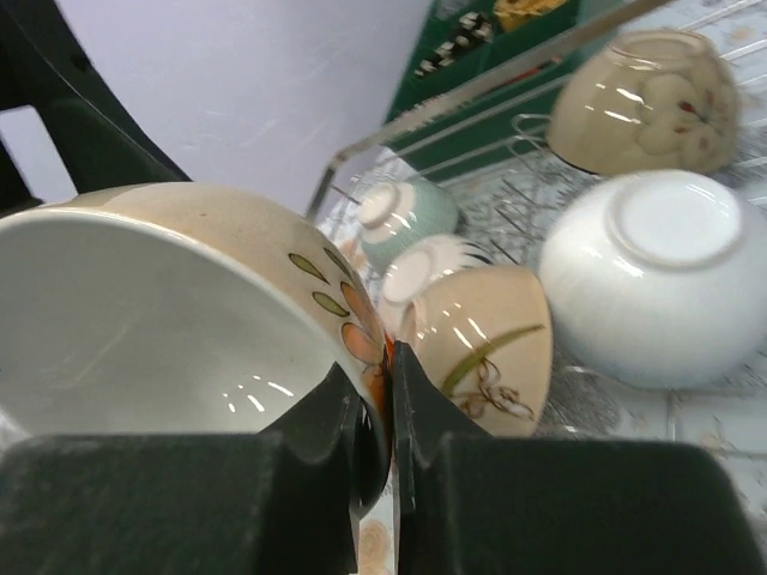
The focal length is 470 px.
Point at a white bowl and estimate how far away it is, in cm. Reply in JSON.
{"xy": [653, 270], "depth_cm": 20.5}
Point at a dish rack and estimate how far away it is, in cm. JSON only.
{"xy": [509, 200], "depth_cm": 45.8}
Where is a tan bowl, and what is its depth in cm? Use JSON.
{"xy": [651, 104], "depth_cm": 25.6}
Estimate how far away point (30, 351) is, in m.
0.131
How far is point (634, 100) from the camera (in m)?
0.260
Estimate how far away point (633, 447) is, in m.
0.034
